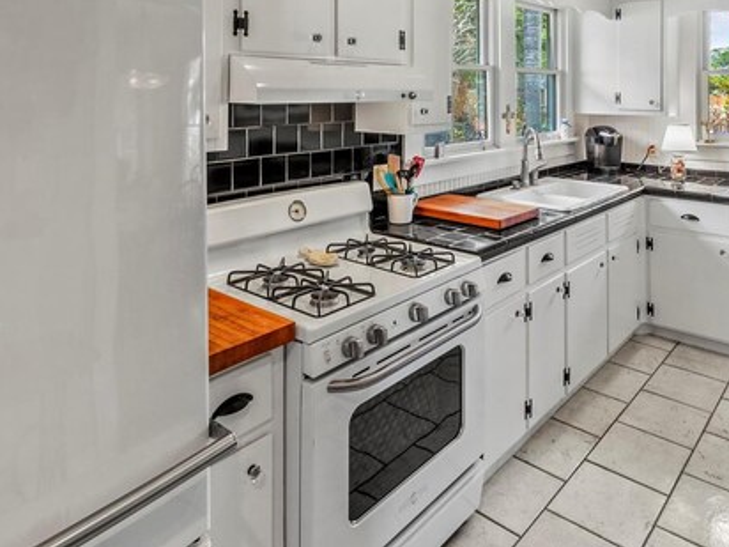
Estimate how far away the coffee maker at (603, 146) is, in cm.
423.8
